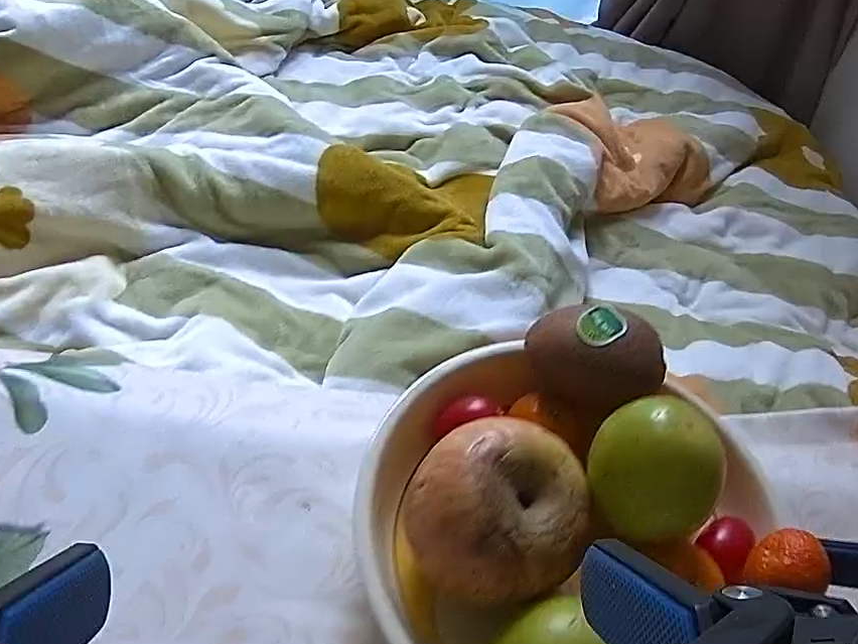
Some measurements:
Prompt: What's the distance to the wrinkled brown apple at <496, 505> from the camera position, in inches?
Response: ~10 inches

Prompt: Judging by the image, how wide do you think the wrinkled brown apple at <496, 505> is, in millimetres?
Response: ~67 millimetres

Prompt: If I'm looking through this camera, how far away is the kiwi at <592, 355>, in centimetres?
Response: ~29 centimetres

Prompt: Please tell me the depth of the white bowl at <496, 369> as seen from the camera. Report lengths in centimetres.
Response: ~33 centimetres

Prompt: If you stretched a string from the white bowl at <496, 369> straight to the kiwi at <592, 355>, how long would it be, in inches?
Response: ~2 inches

